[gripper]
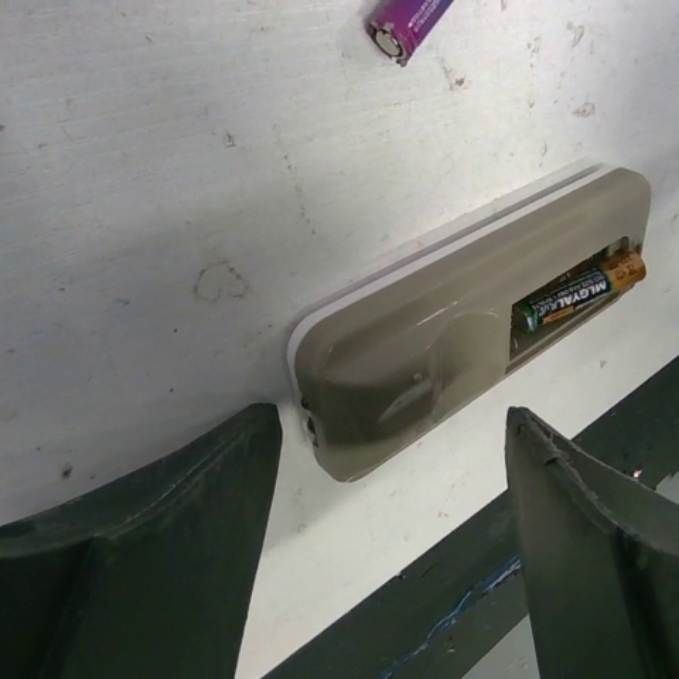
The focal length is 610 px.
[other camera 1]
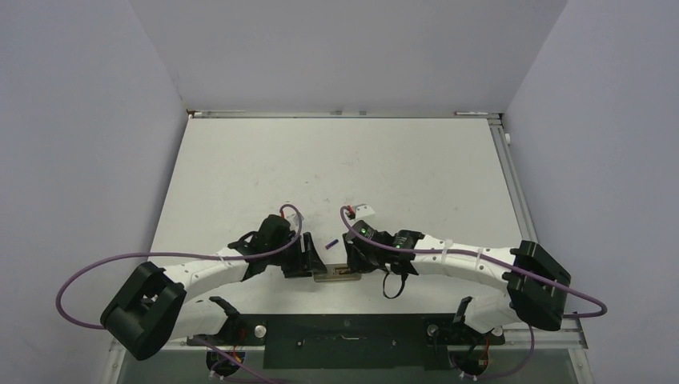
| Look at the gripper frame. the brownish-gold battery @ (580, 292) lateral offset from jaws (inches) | right: 2.2 |
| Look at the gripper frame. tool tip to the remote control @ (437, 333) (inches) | 0.9 |
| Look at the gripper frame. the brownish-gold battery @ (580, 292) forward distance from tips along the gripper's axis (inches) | 1.8 |
